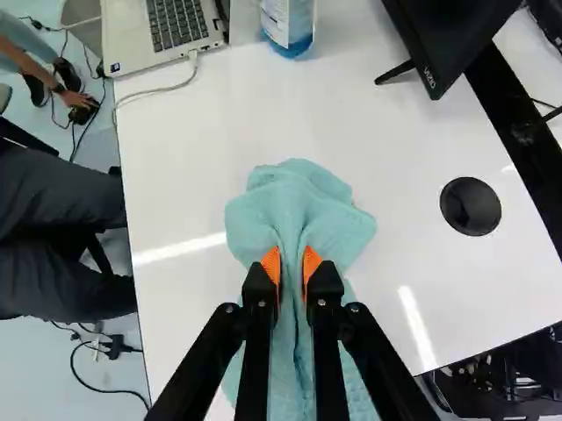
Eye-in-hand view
In this picture, how far from the camera is the towel, in m? Roughly is fine.
0.19 m
Check whether the round black cap measures more than 0.06 m from side to side.
Yep
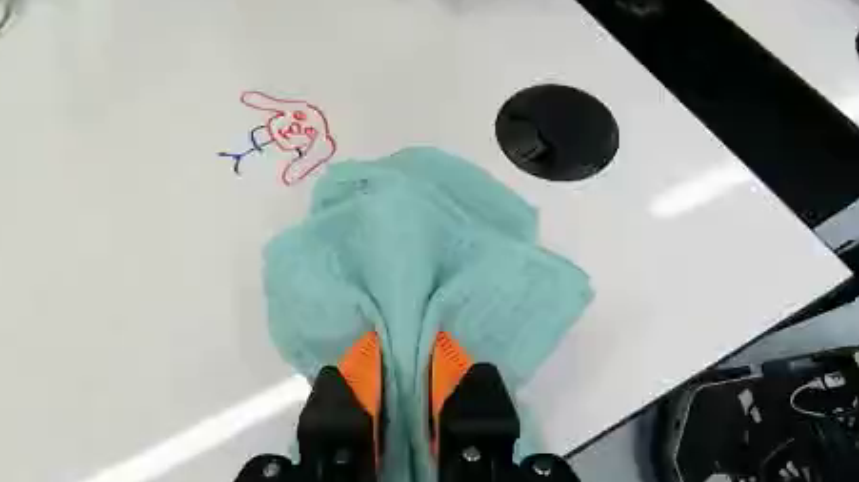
In this picture, how far from the camera is the white table, in m? Roughly is fine.
0.30 m
Check whether the round black disc measures more than 0.038 m from side to side.
Yep
